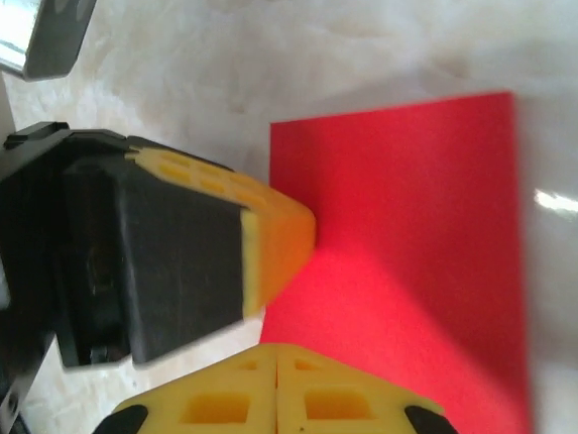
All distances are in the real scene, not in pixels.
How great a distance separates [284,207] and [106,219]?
5.3cm

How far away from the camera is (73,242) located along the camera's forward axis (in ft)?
0.325

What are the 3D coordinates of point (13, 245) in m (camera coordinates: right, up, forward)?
(-0.058, -0.006, 0.081)

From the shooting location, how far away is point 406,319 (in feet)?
0.403

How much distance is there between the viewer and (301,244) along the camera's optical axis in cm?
13.1

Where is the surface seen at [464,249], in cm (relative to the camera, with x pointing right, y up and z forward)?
(4.9, -0.9, 11.1)

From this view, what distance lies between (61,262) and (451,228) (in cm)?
10.6

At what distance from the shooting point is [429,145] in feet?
0.378

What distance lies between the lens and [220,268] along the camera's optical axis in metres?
0.106

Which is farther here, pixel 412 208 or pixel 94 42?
pixel 94 42

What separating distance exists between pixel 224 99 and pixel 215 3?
0.042 metres

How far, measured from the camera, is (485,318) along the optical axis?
4.27 inches

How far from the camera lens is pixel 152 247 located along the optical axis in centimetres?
9.9

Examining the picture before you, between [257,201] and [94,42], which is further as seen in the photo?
[94,42]

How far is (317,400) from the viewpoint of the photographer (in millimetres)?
71

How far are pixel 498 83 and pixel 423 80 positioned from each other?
2.0 cm

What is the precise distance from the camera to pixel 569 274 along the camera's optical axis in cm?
9.6

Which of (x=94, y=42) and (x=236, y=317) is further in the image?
(x=94, y=42)

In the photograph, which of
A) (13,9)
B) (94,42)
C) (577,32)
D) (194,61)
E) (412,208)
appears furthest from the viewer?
(94,42)

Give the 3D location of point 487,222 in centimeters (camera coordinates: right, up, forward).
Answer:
(5.3, -0.1, 10.7)

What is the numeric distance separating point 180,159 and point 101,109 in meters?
0.146

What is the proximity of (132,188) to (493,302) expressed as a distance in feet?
0.323

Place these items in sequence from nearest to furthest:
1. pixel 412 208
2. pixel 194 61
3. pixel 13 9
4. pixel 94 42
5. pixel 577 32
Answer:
pixel 13 9, pixel 577 32, pixel 412 208, pixel 194 61, pixel 94 42
